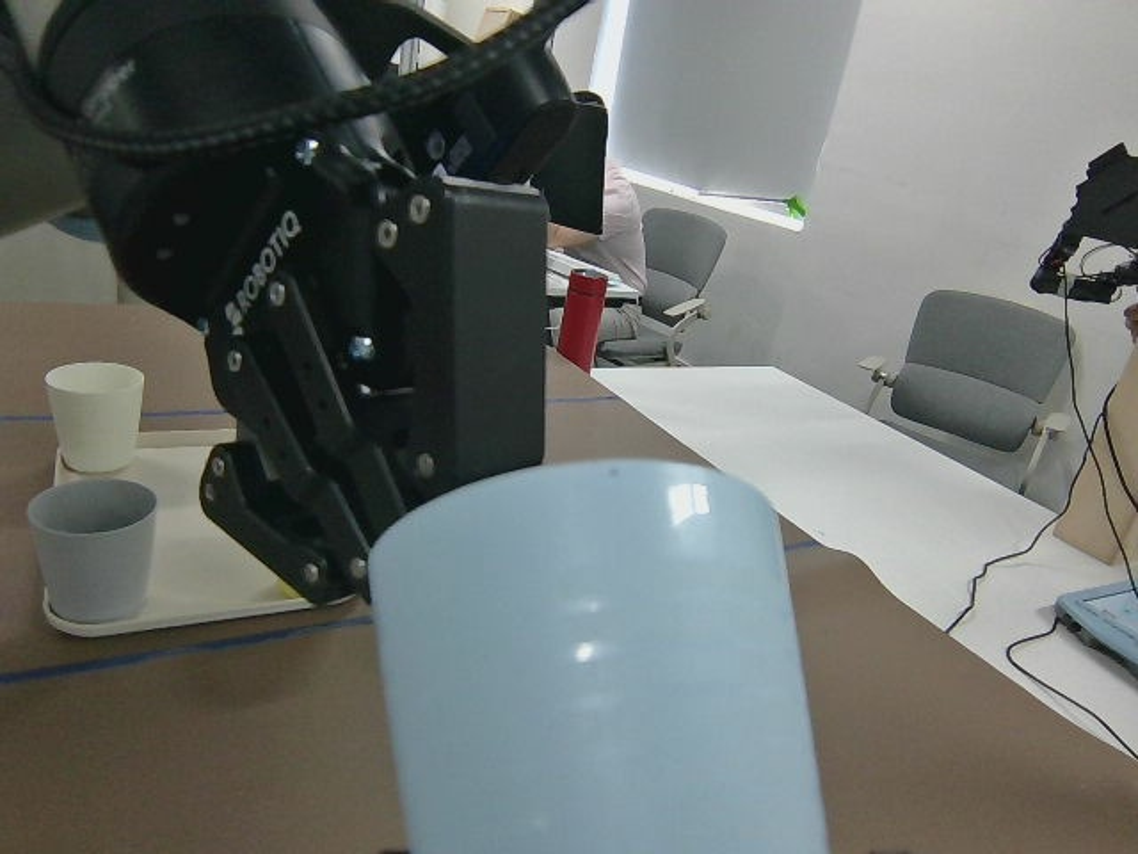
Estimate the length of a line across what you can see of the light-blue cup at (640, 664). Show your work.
Actual size ≈ 7.1 cm
Edges: (387, 696), (796, 645)
Size in the image = √((796 − 387)² + (696 − 645)²) = 412 px
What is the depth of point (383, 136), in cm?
20.3
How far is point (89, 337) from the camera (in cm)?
104.8
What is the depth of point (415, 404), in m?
0.174
